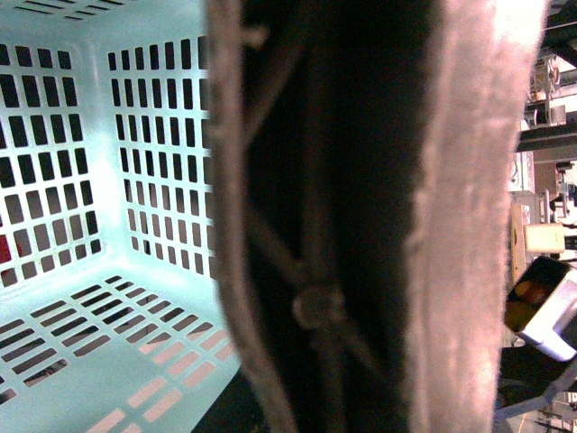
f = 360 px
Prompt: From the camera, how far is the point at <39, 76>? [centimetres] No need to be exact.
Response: 25 centimetres

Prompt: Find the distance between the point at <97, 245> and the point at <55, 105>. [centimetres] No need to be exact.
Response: 12 centimetres

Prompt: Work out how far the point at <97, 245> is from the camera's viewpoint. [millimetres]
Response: 325 millimetres

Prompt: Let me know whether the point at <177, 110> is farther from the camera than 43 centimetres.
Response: no

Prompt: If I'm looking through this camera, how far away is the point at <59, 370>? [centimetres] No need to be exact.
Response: 23 centimetres

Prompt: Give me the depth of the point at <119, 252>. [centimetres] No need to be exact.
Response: 33 centimetres

